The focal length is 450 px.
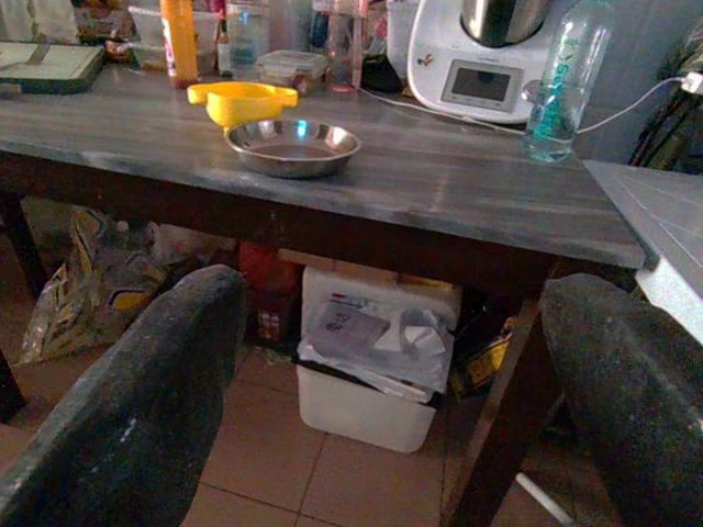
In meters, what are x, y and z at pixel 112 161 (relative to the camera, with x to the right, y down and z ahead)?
(-0.263, -0.104, 0.496)

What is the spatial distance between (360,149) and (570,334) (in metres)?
0.528

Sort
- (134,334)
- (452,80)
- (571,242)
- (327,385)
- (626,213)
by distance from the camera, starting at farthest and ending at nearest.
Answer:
(327,385)
(452,80)
(626,213)
(571,242)
(134,334)

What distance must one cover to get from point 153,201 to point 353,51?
548 millimetres

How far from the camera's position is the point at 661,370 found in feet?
0.213

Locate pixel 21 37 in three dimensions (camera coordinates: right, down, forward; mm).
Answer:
(-828, -549, 1134)

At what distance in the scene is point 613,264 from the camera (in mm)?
419

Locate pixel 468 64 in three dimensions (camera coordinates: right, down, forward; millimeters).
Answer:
(205, -329, 766)

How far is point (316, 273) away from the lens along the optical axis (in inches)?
41.78

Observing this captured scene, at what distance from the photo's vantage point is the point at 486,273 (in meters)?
0.465

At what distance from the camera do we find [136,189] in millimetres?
518

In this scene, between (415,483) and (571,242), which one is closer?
(571,242)

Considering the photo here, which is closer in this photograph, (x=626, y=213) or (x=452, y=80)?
(x=626, y=213)

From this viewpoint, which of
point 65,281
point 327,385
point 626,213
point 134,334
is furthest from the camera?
point 65,281

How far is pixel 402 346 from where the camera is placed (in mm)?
919

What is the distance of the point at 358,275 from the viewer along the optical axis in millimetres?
1057

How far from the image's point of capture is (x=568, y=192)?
53.0 centimetres

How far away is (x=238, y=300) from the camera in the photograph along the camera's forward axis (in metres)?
0.093

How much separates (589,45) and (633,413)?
613mm

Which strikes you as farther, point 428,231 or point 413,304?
point 413,304

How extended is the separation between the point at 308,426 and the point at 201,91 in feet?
2.568

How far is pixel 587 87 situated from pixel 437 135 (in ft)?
0.697

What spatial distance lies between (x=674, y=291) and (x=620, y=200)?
18.0cm
